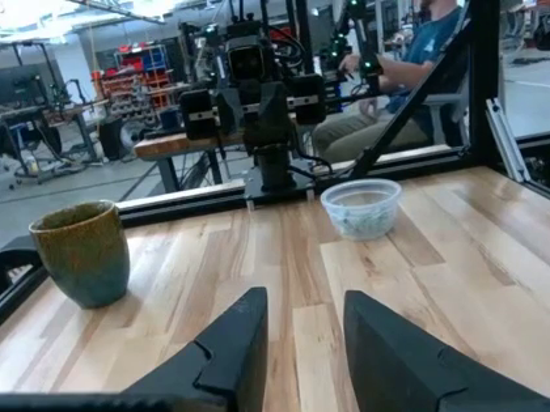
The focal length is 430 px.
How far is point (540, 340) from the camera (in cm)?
34.0
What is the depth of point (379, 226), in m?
0.553
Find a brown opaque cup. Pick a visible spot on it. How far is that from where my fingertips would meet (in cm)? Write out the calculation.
Where the fingertips would meet: pixel (312, 313), depth ≈ 11.0 cm
Brown opaque cup: pixel (79, 234), depth ≈ 47.6 cm
Ahead = object depth - fingertip depth = 47.6 - 11.0 = 36.6 cm
Right of the fingertips ≈ -22.8 cm
Down from the fingertips ≈ -2.4 cm
Total distance = sqrt(ahead^2 + right^2 + down^2) = sqrt(36.6^2 + (-22.8)^2 + (-2.4)^2) = 43.2 cm
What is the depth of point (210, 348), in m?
0.073
